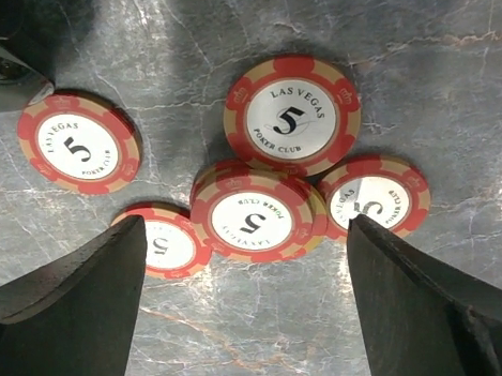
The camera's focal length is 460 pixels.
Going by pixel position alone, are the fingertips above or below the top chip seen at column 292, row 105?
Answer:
Below
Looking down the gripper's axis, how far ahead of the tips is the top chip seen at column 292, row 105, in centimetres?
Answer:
1.7 centimetres
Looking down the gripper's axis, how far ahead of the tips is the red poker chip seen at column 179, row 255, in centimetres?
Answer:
0.7 centimetres
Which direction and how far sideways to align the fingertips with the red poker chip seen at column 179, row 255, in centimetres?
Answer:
2.6 centimetres left
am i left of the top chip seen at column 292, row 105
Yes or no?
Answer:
Yes
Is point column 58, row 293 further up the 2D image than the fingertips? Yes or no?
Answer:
No
